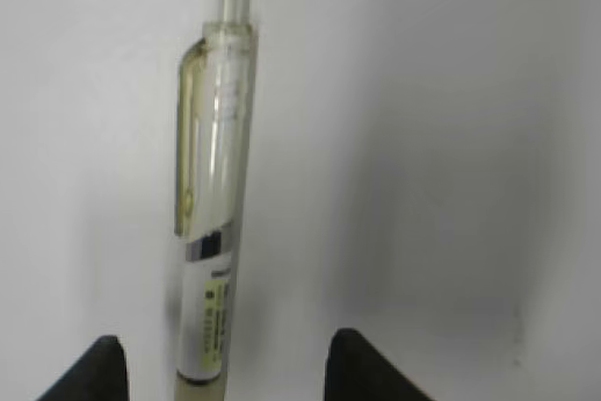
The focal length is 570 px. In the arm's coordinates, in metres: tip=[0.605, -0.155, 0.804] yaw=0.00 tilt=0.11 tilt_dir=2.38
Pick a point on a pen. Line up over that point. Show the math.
Pen: at (205, 309)
Spot straight below the gripper: (233, 333)
Gap right in the picture ≈ -0.007 m
Gap up in the picture ≈ 0.006 m
Picture right, in the arm's axes = (cos(yaw), sin(yaw)) = (cos(0.00), sin(0.00)) = (1.000, 0.000)
Picture up, in the arm's axes = (-sin(yaw), cos(yaw)) = (0.000, 1.000)
Move = gap right × picture right + gap up × picture up = -0.007 × (1.000, 0.000) + 0.006 × (0.000, 1.000) = (-0.007, 0.006) m
New position = tip + move = (0.605, -0.155) + (-0.007, 0.006) = (0.598, -0.149) m
Distance to move = √((-0.007)² + 0.006²) = 0.009 m
Lined up before moving (within 0.02 m)? 0.009 < 0.02, so yes
